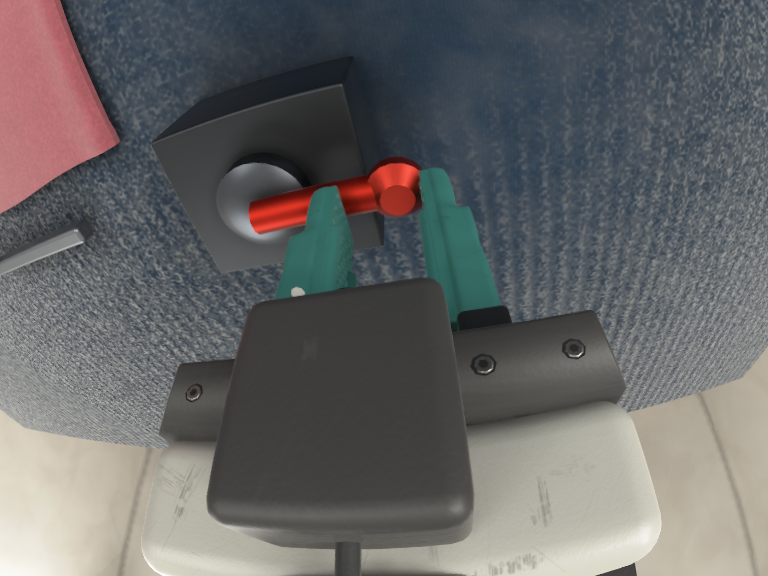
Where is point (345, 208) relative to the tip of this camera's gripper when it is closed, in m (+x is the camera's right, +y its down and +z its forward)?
(-0.016, 0.001, 0.000)

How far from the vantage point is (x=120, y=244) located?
28.0 centimetres

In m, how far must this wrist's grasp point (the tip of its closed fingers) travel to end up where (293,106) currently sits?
0.06

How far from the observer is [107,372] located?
1.421ft

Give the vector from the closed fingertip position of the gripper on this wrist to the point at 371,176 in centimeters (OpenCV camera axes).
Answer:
(-0.5, -1.1, -0.5)

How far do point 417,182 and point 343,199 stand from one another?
30 mm

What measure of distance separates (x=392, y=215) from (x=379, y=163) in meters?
0.02

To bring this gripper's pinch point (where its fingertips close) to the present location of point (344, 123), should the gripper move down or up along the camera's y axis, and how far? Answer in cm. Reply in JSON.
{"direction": "up", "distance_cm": 3.7}

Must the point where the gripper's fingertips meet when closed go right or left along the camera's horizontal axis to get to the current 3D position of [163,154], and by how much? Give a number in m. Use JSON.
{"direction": "left", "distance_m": 0.108}

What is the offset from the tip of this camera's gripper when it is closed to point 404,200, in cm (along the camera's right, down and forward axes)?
(0.8, -0.1, -0.5)

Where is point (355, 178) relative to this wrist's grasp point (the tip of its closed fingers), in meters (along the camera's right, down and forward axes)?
(-0.012, -0.011, -0.001)

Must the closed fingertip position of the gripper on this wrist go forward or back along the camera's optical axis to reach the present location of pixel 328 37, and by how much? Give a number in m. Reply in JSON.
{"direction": "forward", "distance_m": 0.027}

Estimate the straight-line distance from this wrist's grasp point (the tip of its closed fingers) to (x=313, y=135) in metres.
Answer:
0.05

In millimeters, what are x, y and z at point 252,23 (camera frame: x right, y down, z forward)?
(-73, -147, 172)

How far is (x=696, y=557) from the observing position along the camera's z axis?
1.26 m

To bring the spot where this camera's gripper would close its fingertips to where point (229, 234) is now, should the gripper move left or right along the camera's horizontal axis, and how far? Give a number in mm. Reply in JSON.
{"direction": "left", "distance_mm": 84}

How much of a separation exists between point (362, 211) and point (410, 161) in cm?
2.9

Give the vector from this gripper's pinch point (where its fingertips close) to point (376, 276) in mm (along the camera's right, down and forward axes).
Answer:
(-6, 24, 154)

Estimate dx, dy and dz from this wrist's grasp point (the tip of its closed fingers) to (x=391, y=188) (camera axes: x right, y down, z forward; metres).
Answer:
(0.003, -0.005, -0.009)

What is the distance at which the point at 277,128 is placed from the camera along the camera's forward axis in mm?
157
